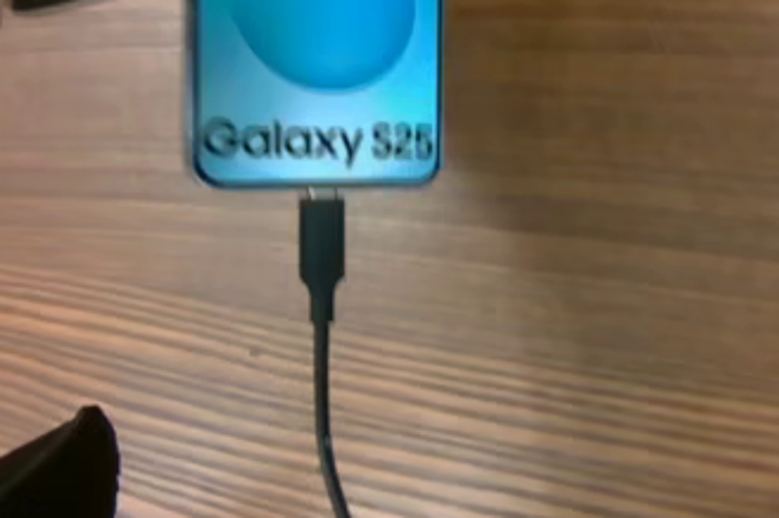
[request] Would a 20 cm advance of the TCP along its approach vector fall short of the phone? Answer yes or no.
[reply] No.
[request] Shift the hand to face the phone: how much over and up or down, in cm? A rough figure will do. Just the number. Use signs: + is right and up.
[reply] [-5, +3]
